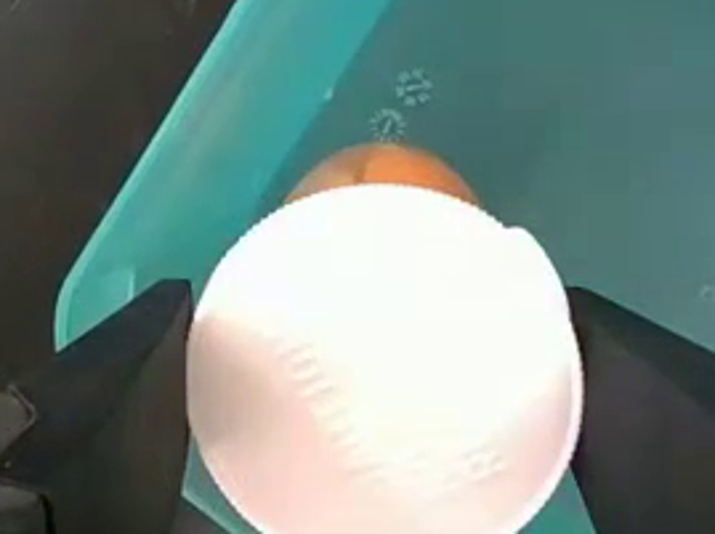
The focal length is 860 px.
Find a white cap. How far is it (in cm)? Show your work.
Position in the image: (384, 378)
Endpoints: (245, 235), (531, 520)
Size in the image = √((531 - 245)² + (520 - 235)²) = 404 px
Physical size ≈ 4.3 cm
Depth = focal length · physical size / size in the image = 860 · 4.3 / 404 = 9.2 cm
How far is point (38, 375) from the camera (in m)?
0.079
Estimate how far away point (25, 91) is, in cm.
19.7
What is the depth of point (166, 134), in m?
0.118
